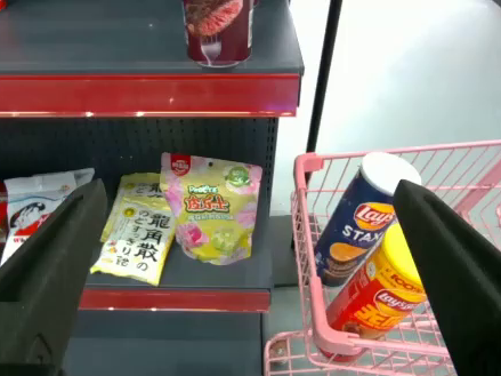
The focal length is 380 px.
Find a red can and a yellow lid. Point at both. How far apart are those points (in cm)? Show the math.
Red can: pixel (218, 18), depth ~ 32.5 cm
Yellow lid: pixel (396, 250), depth ~ 34.1 cm
Difference in the image plane ~ 25.9 cm
Depth difference = 34.1 - 32.5 = 1.6 cm
Straight-line distance = sqrt(difference in the image plane**2 + depth difference**2) = sqrt(25.9**2 + 1.6**2) = 25.9 cm
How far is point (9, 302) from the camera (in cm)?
7.6
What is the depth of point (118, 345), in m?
1.023
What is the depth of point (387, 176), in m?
0.425
